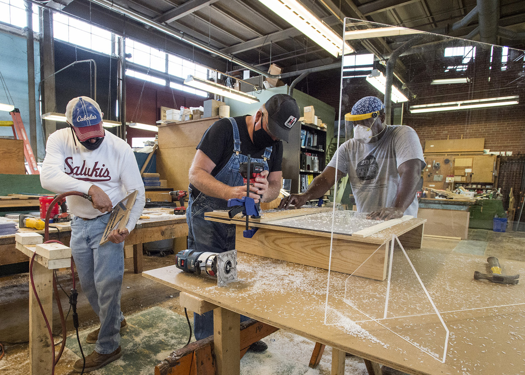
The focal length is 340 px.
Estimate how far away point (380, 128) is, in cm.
102.8
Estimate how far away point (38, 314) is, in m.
1.532
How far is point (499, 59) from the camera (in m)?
0.963
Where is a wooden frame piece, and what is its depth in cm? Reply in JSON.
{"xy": [119, 215], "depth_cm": 180.0}
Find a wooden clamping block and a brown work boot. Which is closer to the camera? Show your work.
Wooden clamping block: at (48, 254), depth ≈ 136.7 cm
Brown work boot: at (96, 361), depth ≈ 187.4 cm
Compare the depths: 136.7 < 187.4
Closer: wooden clamping block
